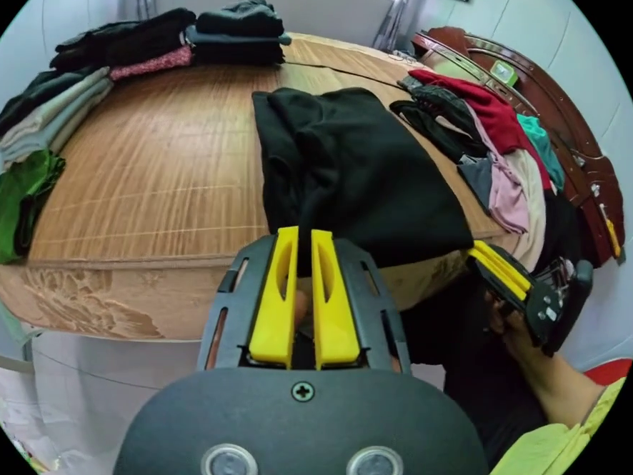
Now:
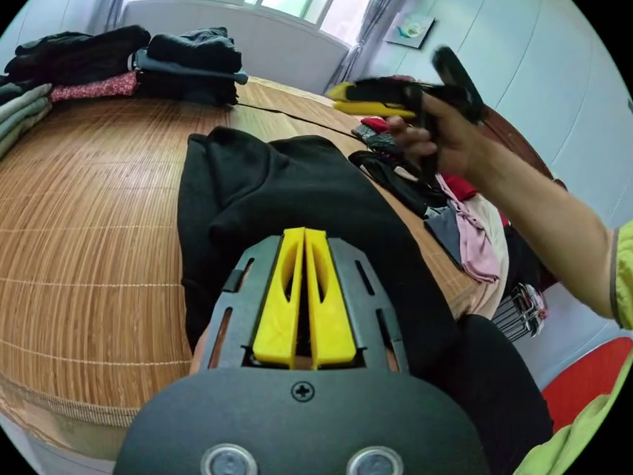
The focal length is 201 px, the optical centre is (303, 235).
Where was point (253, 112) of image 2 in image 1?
[300, 69]
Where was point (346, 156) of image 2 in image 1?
[386, 104]
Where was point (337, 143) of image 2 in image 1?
[379, 93]
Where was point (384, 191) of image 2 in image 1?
[419, 136]
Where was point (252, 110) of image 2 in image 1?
[299, 67]
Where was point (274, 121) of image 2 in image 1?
[320, 75]
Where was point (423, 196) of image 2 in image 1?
[462, 145]
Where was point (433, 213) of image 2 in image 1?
[468, 160]
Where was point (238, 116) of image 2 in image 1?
[287, 74]
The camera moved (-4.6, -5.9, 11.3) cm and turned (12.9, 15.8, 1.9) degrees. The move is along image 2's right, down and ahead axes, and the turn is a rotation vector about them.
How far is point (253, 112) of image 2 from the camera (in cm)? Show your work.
Match in image 1: (300, 69)
Lens distortion: too large to triangulate
Depth by eye ~ 68.0 cm
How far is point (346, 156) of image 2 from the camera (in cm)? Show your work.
Match in image 1: (386, 104)
Lens distortion: too large to triangulate
Depth by eye ~ 69.9 cm
